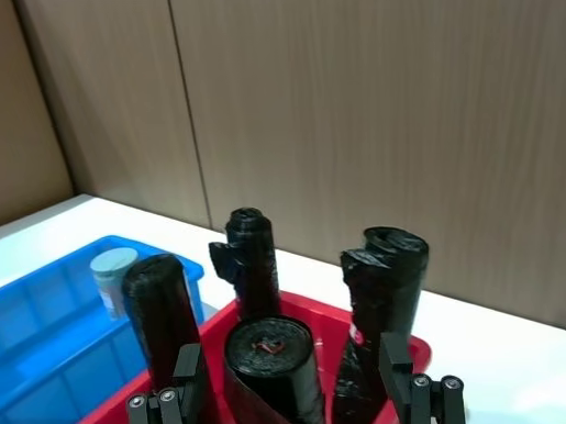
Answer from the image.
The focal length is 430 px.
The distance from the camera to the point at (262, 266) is 13.7 in.
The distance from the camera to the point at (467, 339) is 16.9 in.
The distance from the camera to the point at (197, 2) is 21.3 in.
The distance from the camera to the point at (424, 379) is 5.5 in.
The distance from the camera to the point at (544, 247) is 16.1 in.
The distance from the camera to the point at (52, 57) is 30.8 in.
